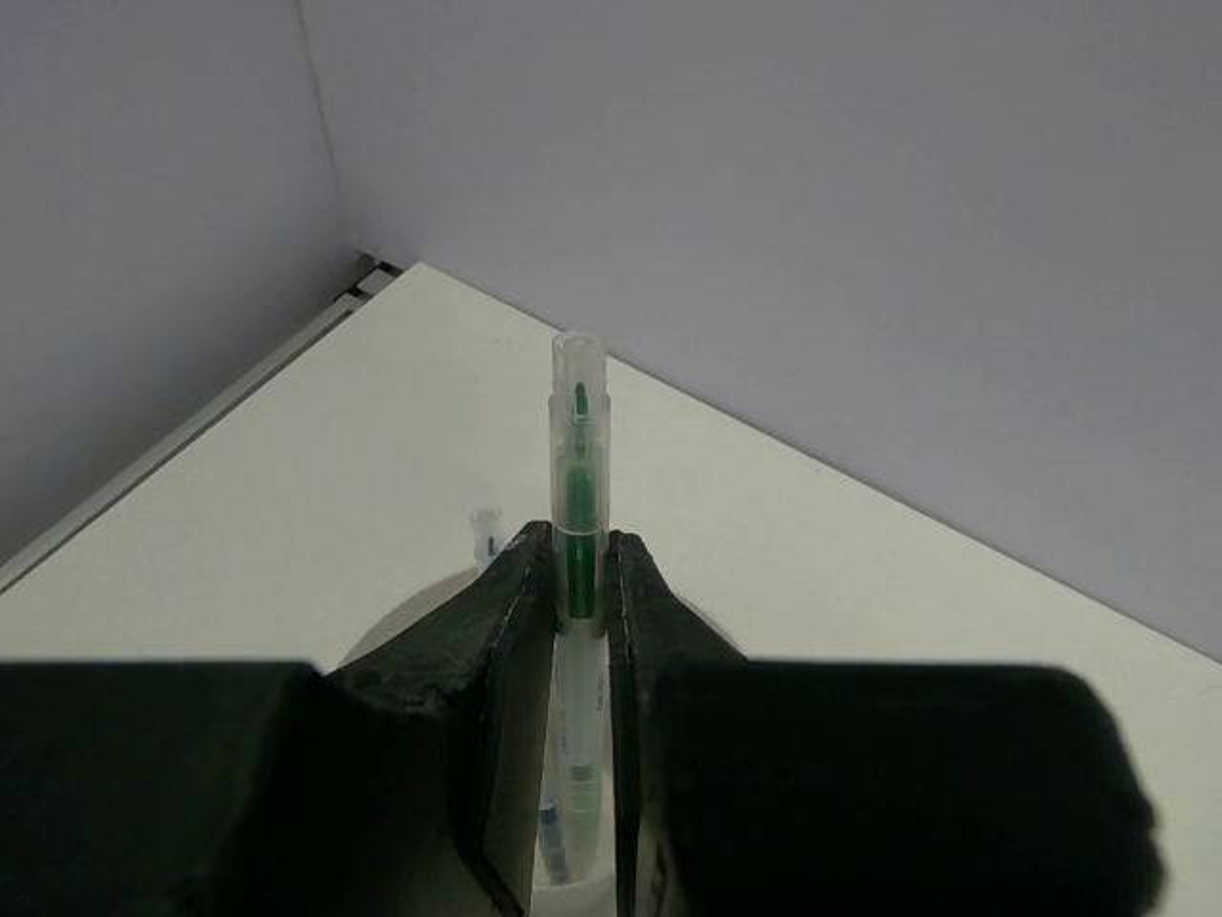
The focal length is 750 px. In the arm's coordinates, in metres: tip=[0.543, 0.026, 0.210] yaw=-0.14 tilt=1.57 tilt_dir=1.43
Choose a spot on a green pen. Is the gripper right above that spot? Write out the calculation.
Green pen: pixel (575, 629)
Spot straight below the gripper: (536, 808)
Offset right in the image ≈ -0.001 m
Offset up in the image ≈ -0.019 m, after correcting for the viewing angle (in raw pixels, the point is above the landing spot)
Image right, in the arm's axes = (cos(yaw), sin(yaw)) = (cos(-0.14), sin(-0.14)) = (0.990, -0.140)
Image up, in the arm's axes = (-sin(yaw), cos(yaw)) = (0.140, 0.990)
Move = offset right × image right + offset up × image up = -0.001 × (0.990, -0.140) + (-0.019) × (0.140, 0.990) = (-0.004, -0.019) m
New position = tip + move = (0.543, 0.026) + (-0.004, -0.019) = (0.539, 0.007) m
Distance to move = √((-0.004)² + (-0.019)²) = 0.019 m
Lined up (within 0.02 m)? 0.019 < 0.02, so yes
